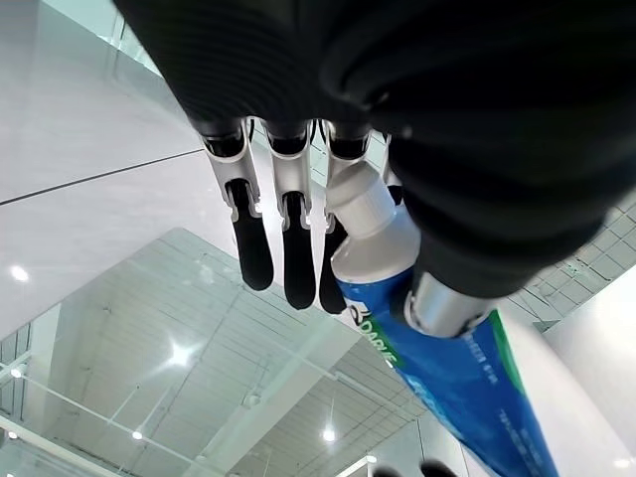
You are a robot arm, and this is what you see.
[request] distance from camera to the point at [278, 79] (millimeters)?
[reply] 69 mm
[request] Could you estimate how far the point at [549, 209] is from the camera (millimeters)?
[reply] 55 mm
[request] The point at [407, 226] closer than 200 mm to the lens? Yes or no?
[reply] yes
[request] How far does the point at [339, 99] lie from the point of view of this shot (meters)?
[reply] 0.07 m
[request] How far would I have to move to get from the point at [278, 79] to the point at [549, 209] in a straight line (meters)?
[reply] 0.06 m
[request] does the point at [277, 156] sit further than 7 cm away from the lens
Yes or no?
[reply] yes
